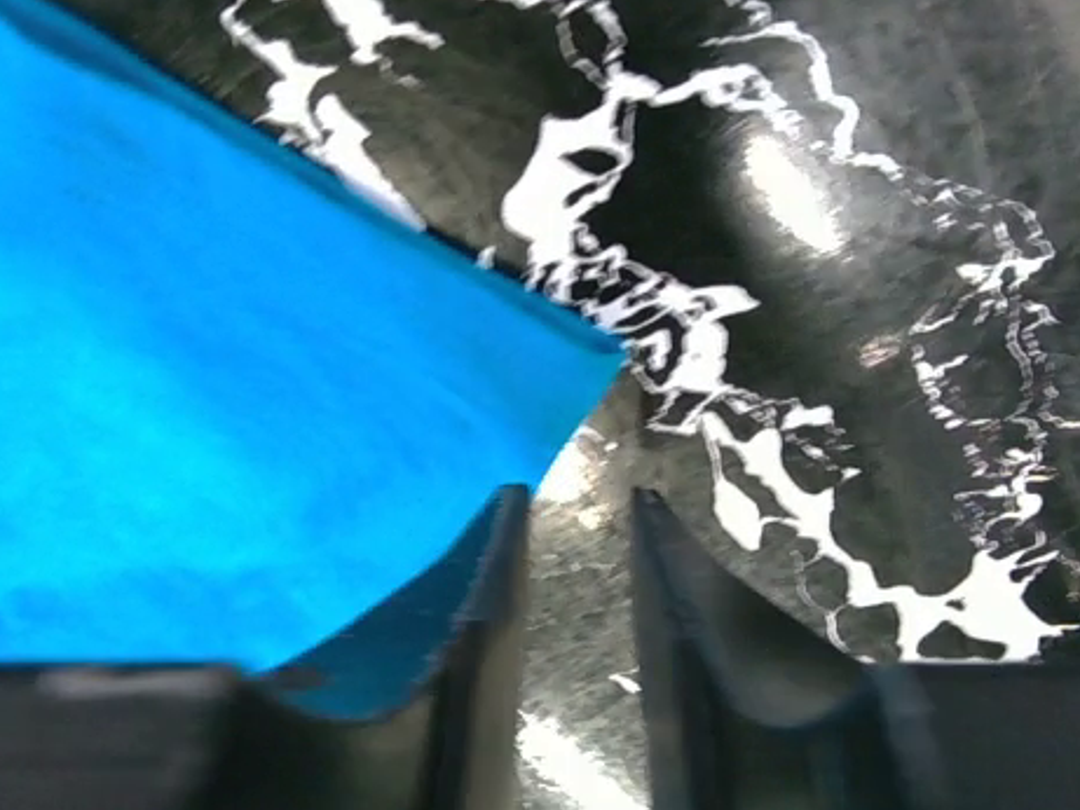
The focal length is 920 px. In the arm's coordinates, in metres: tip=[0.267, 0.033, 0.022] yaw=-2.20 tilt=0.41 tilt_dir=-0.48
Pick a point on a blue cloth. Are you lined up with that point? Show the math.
Blue cloth: pixel (169, 403)
Going straight down, the gripper lands at: (583, 464)
Error right in the image ≈ -0.071 m
Error up in the image ≈ 0.013 m
Image right, in the arm's axes = (cos(yaw), sin(yaw)) = (cos(-2.20), sin(-2.20)) = (-0.589, -0.808)
Image up, in the arm's axes = (-sin(yaw), cos(yaw)) = (0.808, -0.589)
Move = error right × image right + error up × image up = -0.071 × (-0.589, -0.808) + 0.013 × (0.808, -0.589) = (0.052, 0.050) m
Goal = tip + move = (0.267, 0.033) + (0.052, 0.050) = (0.319, 0.083) m
Distance to move = √(0.052² + 0.050²) = 0.072 m
Lined up (within 0.02 m)? 0.072 ≥ 0.02, so no
